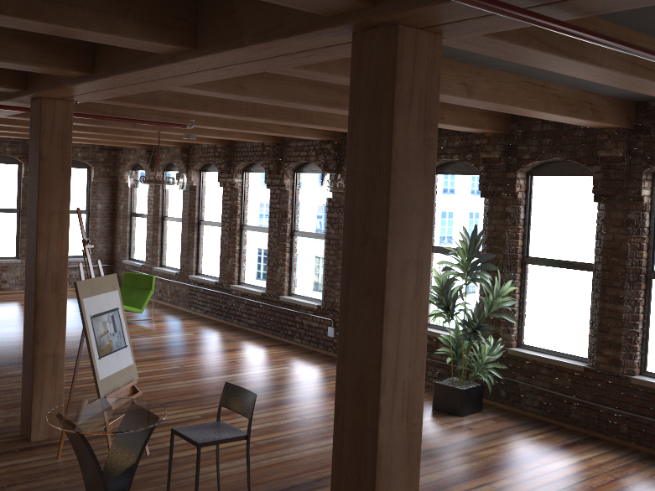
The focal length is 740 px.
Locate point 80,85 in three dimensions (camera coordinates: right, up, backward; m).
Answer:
(-1.88, 1.22, -5.60)

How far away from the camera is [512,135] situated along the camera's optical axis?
836 centimetres

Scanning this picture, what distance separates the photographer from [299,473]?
6.27 meters

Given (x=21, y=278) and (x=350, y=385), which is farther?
(x=21, y=278)

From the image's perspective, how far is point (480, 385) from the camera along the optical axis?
831 centimetres

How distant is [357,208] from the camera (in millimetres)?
3313

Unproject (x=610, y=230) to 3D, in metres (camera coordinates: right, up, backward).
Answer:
(2.86, 0.15, -7.52)

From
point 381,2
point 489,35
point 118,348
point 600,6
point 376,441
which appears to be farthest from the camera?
point 118,348

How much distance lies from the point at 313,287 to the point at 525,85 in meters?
6.03

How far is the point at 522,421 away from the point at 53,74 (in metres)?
5.83

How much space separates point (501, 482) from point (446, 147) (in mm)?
4258

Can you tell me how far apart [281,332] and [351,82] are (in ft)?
29.0

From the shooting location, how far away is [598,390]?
301 inches

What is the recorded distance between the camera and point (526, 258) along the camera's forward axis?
8.49 meters

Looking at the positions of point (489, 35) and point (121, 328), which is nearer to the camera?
point (489, 35)

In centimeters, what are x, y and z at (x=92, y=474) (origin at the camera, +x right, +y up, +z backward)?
(-143, -140, -457)

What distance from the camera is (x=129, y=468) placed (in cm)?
462

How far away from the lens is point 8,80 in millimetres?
6293

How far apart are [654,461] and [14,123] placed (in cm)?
913

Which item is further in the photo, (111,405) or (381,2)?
(111,405)

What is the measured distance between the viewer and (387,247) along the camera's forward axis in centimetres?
318

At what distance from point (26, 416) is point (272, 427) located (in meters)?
2.30

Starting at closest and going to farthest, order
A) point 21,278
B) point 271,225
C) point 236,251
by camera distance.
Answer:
point 271,225 → point 236,251 → point 21,278
